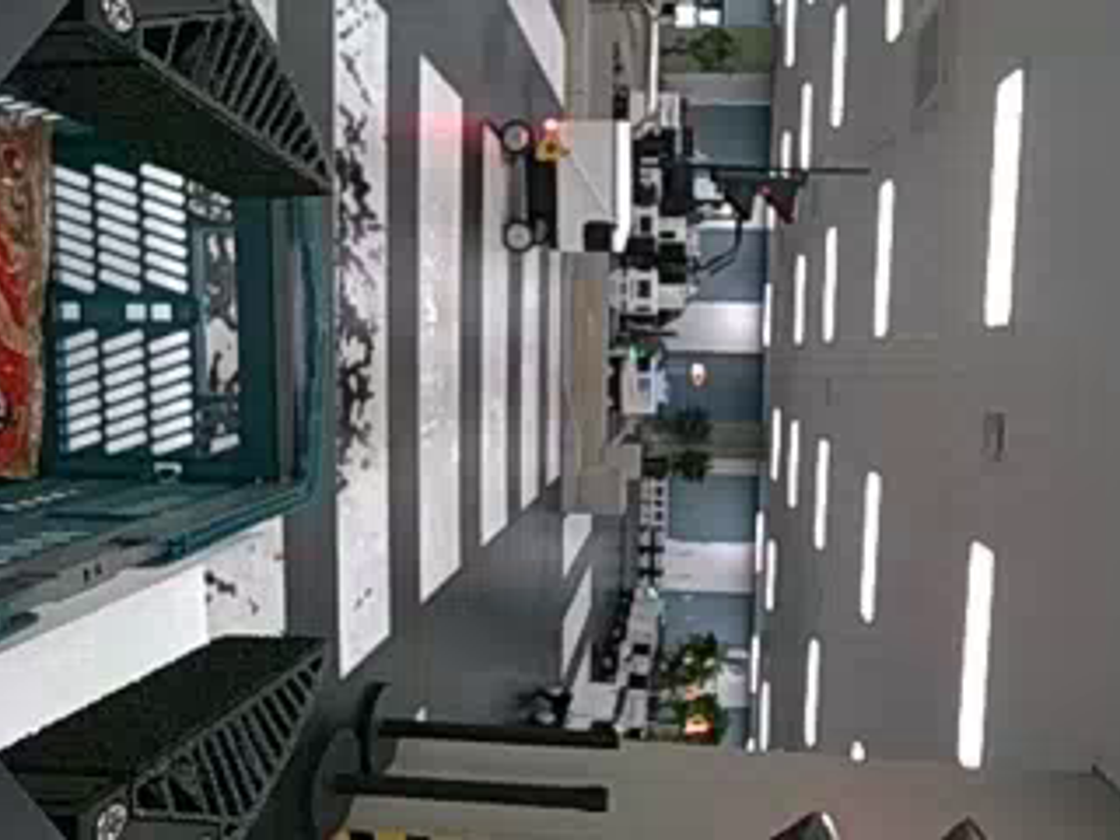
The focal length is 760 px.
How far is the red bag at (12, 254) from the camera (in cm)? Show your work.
Physical size ≈ 16.9 cm
Opposite edges: (12, 113), (12, 477)
Size in pixels = 477 − 113 = 364 px
Depth = focal length × physical size ÷ size in pixels = 760 × 16.9 ÷ 364 = 35.3 cm
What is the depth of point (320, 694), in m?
2.315
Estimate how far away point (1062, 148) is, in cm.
332.5
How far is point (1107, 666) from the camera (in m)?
2.827
